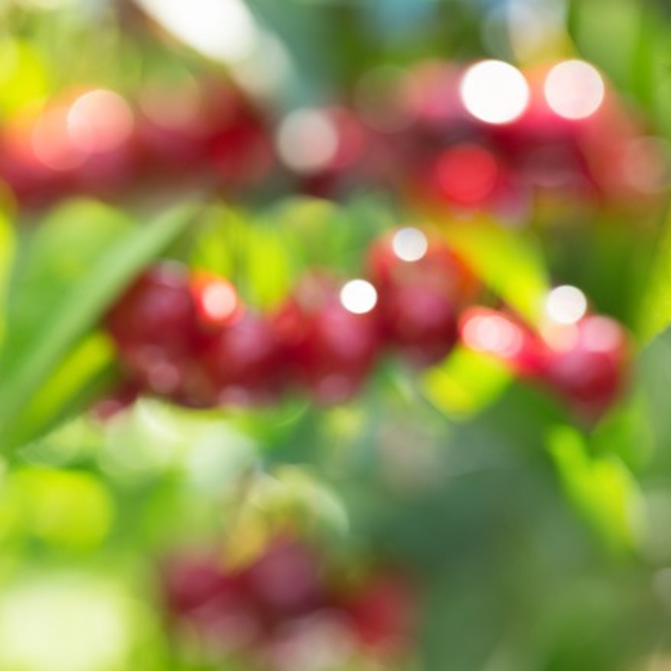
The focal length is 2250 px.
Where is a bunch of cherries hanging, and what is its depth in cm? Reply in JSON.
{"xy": [336, 333], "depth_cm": 48.5}
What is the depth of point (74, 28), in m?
0.68
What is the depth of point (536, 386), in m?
0.52
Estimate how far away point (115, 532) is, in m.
0.61
